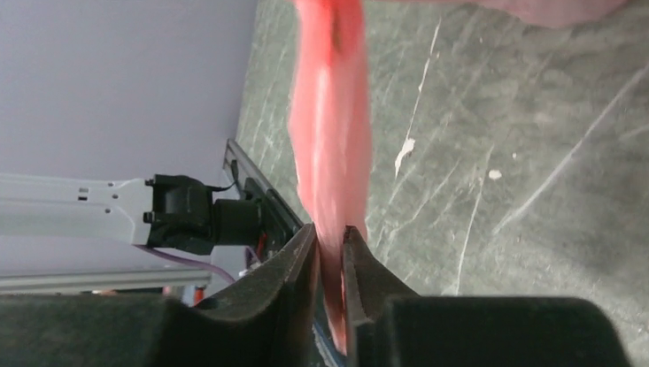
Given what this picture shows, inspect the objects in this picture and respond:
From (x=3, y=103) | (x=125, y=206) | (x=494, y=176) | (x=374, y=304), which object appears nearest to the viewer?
(x=374, y=304)

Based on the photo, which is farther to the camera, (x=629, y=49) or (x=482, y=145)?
(x=482, y=145)

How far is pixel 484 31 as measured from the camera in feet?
0.727

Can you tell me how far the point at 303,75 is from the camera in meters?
0.127

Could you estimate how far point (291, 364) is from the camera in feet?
0.270

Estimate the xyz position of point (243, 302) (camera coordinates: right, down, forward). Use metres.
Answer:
(-0.016, 0.023, 0.075)

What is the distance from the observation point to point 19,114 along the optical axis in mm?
629

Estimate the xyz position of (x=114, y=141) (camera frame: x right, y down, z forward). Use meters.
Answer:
(-0.371, -0.075, 0.698)

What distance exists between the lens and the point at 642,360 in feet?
0.458

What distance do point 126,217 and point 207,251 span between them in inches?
4.11

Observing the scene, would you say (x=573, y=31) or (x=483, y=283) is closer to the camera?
(x=573, y=31)

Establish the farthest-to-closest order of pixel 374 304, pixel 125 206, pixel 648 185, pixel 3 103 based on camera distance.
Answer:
pixel 3 103, pixel 125 206, pixel 648 185, pixel 374 304

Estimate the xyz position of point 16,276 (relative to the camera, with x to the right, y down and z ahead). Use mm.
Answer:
(-516, 156, 665)

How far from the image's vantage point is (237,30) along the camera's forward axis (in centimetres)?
70.8

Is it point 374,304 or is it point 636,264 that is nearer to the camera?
point 374,304

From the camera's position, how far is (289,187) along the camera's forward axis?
1.567 ft

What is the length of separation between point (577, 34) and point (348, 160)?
0.442ft

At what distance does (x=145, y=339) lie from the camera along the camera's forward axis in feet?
0.105

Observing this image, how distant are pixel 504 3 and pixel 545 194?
0.353ft

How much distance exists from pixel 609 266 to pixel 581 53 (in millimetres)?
96

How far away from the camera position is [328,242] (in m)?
0.125

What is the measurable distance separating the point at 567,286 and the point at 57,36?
2.436ft

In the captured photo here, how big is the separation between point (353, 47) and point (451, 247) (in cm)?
15.5
